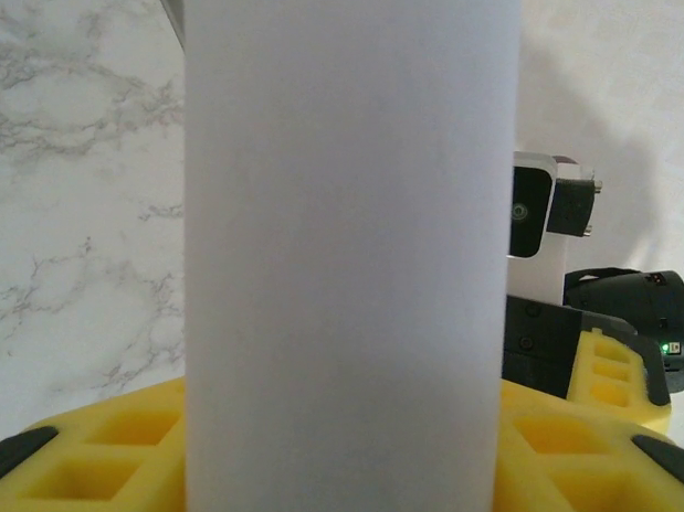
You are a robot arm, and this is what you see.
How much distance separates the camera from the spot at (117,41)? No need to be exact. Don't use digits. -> Fifty centimetres.
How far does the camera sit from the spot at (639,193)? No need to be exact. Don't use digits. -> Fifty-three centimetres.
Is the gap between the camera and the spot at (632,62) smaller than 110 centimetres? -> Yes.
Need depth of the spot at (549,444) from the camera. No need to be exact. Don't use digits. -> Seven centimetres.
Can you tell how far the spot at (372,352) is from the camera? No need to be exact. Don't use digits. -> Five centimetres.
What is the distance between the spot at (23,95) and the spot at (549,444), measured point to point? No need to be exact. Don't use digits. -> Forty-nine centimetres.
